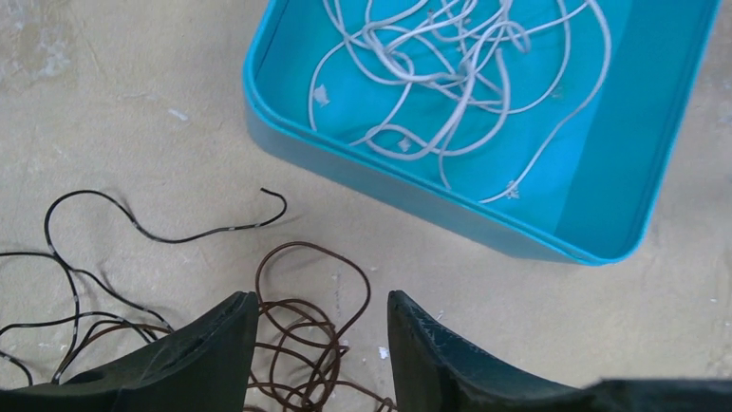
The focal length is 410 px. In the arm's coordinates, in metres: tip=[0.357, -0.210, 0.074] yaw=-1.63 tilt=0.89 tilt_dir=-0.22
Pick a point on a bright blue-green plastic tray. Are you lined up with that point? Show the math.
Bright blue-green plastic tray: at (390, 185)
Where the gripper would land if lowered straight down: (303, 286)
Error right in the picture ≈ 0.032 m
Error up in the picture ≈ 0.046 m
Picture right, in the arm's axes = (cos(yaw), sin(yaw)) = (cos(-1.63), sin(-1.63)) = (-0.059, -0.998)
Picture up, in the arm's axes = (-sin(yaw), cos(yaw)) = (0.998, -0.059)
Move = error right × picture right + error up × picture up = 0.032 × (-0.059, -0.998) + 0.046 × (0.998, -0.059) = (0.044, -0.035) m
New position = tip + move = (0.357, -0.210) + (0.044, -0.035) = (0.401, -0.245) m
Distance to move = √(0.044² + (-0.035)²) = 0.056 m
Lined up (within 0.02 m)? 0.056 ≥ 0.02, so no
